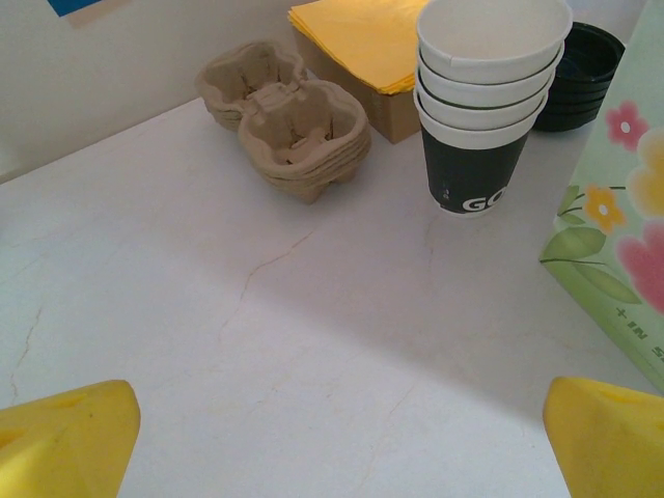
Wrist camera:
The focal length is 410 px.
alignment offset from the gripper axis to the brown box at 392,113: right 53 mm; up 20 mm
the flowered paper bag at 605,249 lateral position vs fingertips: right 161 mm
forward gap from fingertips along the gripper's axis to the brown box at 392,113: 337 mm
estimated depth of the flowered paper bag: 242 mm
